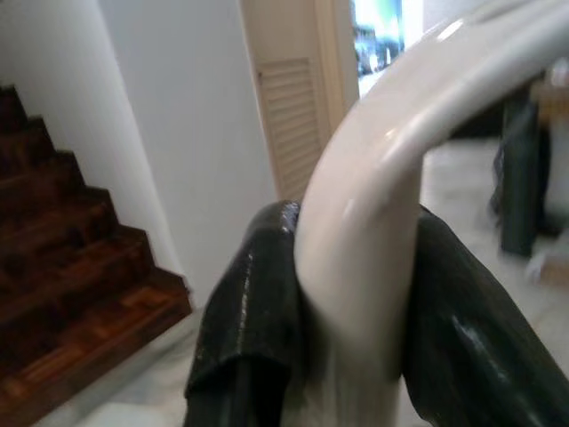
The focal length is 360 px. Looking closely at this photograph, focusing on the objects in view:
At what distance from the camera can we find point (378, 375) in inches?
2.62

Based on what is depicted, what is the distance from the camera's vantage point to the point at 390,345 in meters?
0.06

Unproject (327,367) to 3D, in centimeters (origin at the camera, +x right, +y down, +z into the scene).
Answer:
(0.8, 2.9, 6.6)

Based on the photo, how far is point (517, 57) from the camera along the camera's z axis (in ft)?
0.22

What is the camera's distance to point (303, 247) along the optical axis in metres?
0.06

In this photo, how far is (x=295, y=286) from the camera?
6.0 centimetres

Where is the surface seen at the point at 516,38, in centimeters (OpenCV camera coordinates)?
(4.3, -3.2, 6.8)

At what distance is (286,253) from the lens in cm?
6.4

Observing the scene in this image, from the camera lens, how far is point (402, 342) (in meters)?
0.06

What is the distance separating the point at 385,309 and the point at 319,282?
12mm

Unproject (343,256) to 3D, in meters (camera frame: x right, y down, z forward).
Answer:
(0.009, 0.008, 0.056)

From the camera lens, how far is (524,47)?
0.07 m

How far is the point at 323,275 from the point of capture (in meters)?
0.06
